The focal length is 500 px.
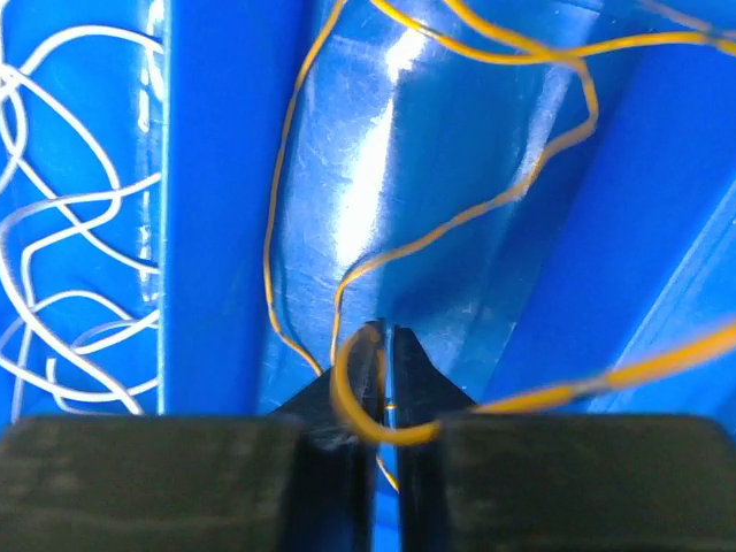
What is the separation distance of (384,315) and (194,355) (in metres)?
0.061

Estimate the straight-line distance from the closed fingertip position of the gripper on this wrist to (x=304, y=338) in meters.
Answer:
0.033

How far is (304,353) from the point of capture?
0.171 m

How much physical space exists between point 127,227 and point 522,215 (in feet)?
0.391

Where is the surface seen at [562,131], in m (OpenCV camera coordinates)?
(0.049, -0.036, 0.123)

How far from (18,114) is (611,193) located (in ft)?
0.537

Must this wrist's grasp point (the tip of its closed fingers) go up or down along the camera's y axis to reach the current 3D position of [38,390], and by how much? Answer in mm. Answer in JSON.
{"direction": "down", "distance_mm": 26}

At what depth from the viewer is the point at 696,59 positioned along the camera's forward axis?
109mm

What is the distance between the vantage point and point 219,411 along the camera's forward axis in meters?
0.148

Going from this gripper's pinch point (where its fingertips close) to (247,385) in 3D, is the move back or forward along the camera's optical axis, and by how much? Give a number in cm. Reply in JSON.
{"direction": "forward", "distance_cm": 2.3}

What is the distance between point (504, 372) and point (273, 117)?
104 millimetres

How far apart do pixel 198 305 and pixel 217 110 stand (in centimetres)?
4.3

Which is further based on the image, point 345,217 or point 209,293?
point 345,217

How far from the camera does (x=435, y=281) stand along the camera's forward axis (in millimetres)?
150

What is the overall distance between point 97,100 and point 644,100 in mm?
142

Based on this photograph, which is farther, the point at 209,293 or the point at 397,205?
the point at 397,205

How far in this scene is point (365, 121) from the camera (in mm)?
131

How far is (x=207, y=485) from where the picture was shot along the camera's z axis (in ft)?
0.105

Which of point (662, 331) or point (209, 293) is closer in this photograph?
point (209, 293)

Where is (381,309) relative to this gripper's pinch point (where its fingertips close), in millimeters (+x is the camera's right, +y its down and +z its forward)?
(-1, -7, 9)

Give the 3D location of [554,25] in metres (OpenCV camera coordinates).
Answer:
(0.043, -0.057, 0.111)

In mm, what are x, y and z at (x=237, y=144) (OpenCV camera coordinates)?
(-28, -28, 109)

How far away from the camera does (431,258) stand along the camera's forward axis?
5.77 inches

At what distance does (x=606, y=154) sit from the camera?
0.404 ft

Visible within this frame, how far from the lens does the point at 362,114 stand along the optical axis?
130 millimetres
